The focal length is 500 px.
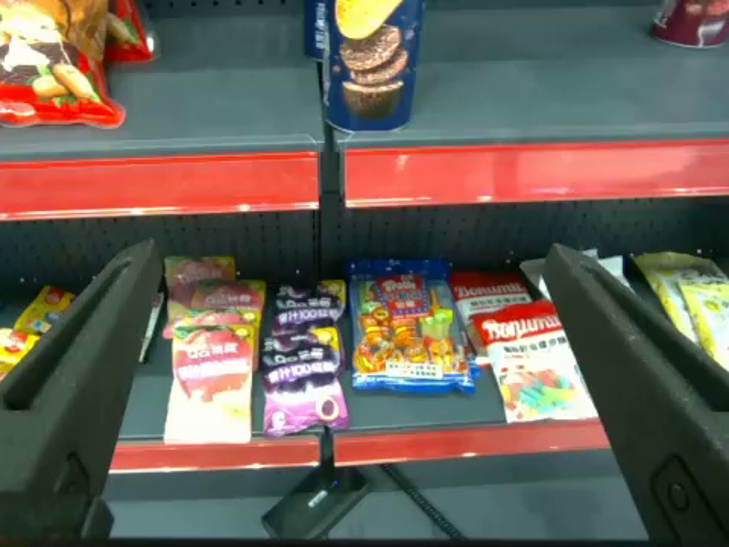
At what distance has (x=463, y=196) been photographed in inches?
14.20

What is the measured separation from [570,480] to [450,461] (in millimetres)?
239

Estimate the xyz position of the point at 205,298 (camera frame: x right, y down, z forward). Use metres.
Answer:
(-0.246, 0.039, 0.748)

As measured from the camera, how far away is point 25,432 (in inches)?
2.70

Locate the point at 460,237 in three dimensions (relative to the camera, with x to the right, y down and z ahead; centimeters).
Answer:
(15.2, -5.7, 81.5)

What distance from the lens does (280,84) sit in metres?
0.411

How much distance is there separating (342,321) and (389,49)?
18.82 inches

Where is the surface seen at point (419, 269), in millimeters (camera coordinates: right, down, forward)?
(85, -5, 794)

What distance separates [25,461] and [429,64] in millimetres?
455

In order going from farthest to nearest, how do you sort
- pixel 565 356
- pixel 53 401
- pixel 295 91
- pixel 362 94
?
pixel 565 356 → pixel 295 91 → pixel 362 94 → pixel 53 401

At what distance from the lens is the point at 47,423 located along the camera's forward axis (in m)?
0.071

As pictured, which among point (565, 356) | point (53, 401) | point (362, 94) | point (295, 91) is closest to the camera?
point (53, 401)

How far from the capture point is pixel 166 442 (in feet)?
1.994

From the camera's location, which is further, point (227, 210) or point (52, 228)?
point (52, 228)

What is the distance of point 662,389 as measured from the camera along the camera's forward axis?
89 millimetres

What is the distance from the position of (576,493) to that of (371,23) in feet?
3.300

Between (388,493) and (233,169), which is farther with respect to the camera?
(388,493)

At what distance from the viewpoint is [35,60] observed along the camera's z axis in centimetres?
34.4

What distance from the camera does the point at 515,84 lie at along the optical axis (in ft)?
1.395

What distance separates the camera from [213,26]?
51.3cm

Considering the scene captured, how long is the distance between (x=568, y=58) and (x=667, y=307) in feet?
1.650

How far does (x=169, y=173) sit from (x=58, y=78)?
0.390ft

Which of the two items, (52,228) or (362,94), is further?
(52,228)
